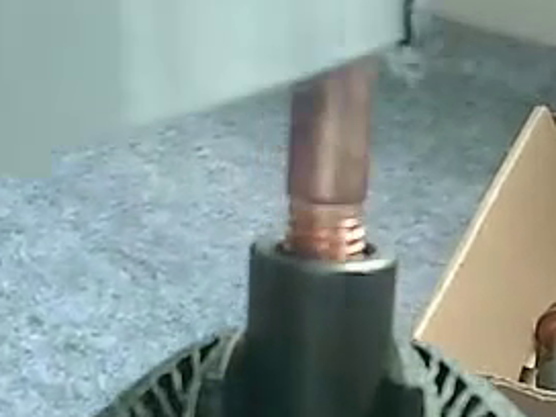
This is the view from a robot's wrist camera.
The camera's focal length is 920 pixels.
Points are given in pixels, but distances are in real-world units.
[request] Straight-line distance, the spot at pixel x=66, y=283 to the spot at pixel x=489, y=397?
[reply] 29.9 cm
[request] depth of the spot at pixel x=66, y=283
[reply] 38.5 cm
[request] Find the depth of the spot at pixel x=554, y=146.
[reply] 35.7 cm
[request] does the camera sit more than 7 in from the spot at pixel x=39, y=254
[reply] Yes
